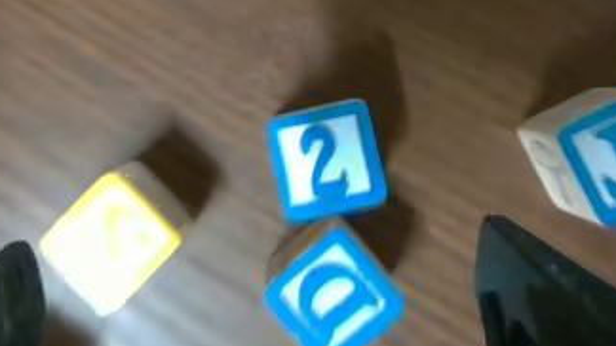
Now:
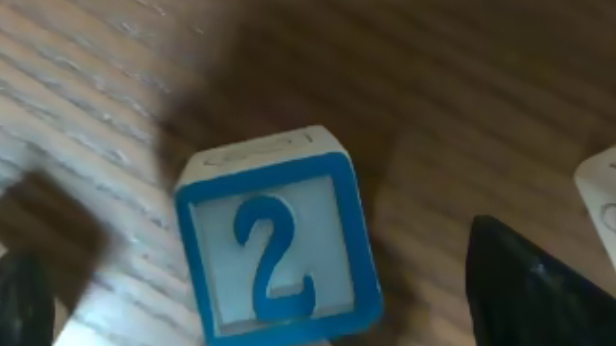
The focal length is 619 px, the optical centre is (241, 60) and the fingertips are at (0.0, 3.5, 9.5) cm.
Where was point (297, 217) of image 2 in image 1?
[337, 138]
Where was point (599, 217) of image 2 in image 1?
[531, 154]
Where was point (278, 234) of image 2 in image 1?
[326, 148]
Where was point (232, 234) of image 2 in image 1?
[299, 148]
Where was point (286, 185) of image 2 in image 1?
[330, 119]
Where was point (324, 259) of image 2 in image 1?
[352, 163]
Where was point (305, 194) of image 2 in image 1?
[341, 125]
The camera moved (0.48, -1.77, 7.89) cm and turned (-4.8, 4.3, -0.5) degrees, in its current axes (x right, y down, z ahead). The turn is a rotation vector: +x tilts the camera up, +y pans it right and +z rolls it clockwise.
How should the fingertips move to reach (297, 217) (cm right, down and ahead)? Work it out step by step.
Match in image 1: (337, 138)
Lens distortion: small
Without the rotation = (337, 138) rotated by (4.8, -4.3, 0.5) degrees = (289, 86)
Parallax in y = 86 − 217 = -131 px
Pixels from centre = 86 − 60 = 26 px
Depth = (focal length × move down − pixels from centre × move ahead) ÷ parallax = (619 × (-1.77) − 26 × 7.89) ÷ (-131) = (-1095.63 − 205.14) ÷ (-131) = -1300.77 ÷ (-131) = 9.9 cm
Right of the camera = (x − centre x) × depth ÷ focal length = (297 − 241) × 9.9 ÷ 619 = 0.9 cm
Down from the camera = (y − centre y) × depth ÷ focal length = (217 − 60) × 9.9 ÷ 619 = 2.5 cm
From the fingertips = (right, down, depth) − fingertips = (0.9, 2.5, 9.9) − (0.0, 3.5, 9.5) = (0.9, -1.0, 0.4) cm
Between the fingers? maybe
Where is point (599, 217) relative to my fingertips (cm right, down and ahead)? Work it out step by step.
Match in image 1: (531, 154)
Lens distortion: small
Without the rotation = (531, 154) rotated by (4.8, -4.3, 0.5) degrees = (473, 102)
Parallax in x = 473 − 599 = -126 px
Pixels from centre = 473 − 241 = 232 px
Depth = (focal length × move right − pixels from centre × move ahead) ÷ parallax = (619 × 0.48 − 232 × 7.89) ÷ (-126) = (297.12 − 1830.48) ÷ (-126) = -1533.36 ÷ (-126) = 12.2 cm
Right of the camera = (x − centre x) × depth ÷ focal length = (599 − 241) × 12.2 ÷ 619 = 7.1 cm
Down from the camera = (y − centre y) × depth ÷ focal length = (217 − 60) × 12.2 ÷ 619 = 3.1 cm
From the fingertips = (right, down, depth) − fingertips = (7.1, 3.1, 12.2) − (0.0, 3.5, 9.5) = (7.1, -0.4, 2.7) cm
Between the fingers? no
